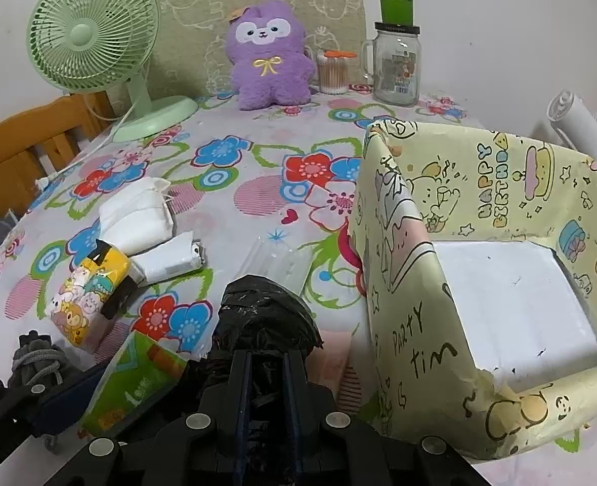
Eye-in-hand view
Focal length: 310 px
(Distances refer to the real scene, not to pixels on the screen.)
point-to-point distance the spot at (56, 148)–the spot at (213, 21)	49.8 cm
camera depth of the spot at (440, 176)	17.3 cm
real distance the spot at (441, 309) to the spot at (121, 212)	27.0 cm
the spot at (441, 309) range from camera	7.6 cm
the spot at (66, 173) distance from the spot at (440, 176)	53.3 cm
